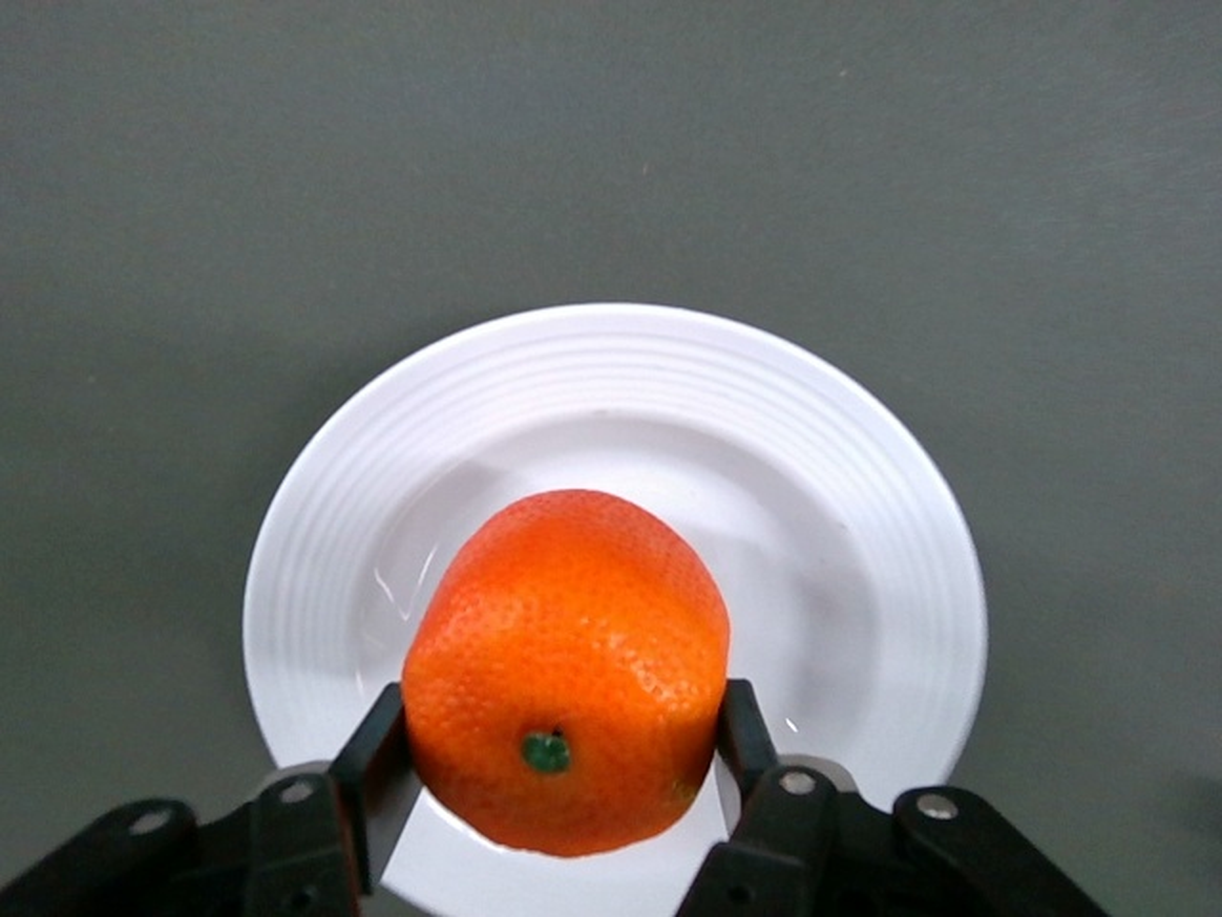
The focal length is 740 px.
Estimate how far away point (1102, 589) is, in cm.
25.0
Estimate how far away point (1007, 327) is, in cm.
22.5
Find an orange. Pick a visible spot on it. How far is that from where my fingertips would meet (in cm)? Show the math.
Where the fingertips would meet: at (570, 746), depth ~ 16.4 cm
Orange: at (566, 660), depth ~ 13.0 cm
Forward = object depth - fingertip depth = 13.0 - 16.4 = -3.4 cm
Right of the fingertips ~ 0.1 cm
Down from the fingertips ~ -2.8 cm
Total distance = sqrt(forward**2 + right**2 + down**2) = sqrt((-3.4)**2 + 0.1**2 + (-2.8)**2) = 4.4 cm
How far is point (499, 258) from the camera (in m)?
0.22
